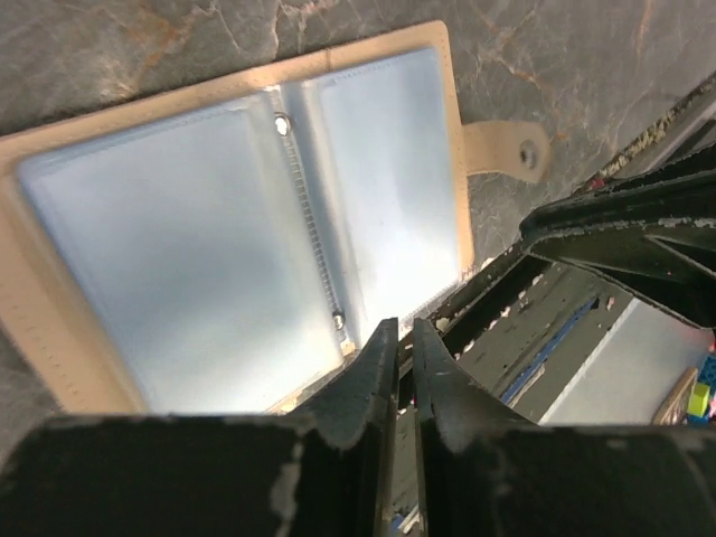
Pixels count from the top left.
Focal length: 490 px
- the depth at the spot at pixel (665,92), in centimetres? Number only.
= 33.4
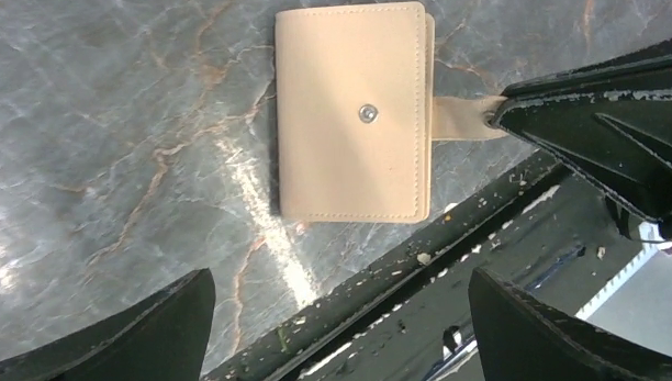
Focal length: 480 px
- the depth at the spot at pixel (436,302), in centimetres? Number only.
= 31.6
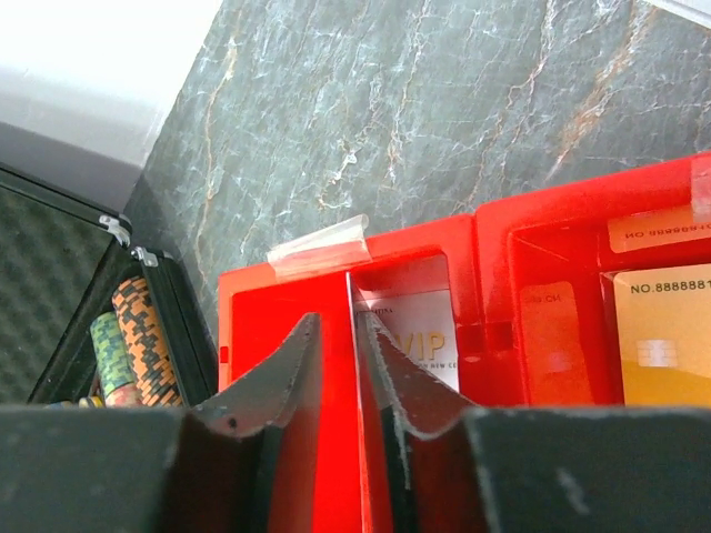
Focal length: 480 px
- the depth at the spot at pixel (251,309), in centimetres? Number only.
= 20.5
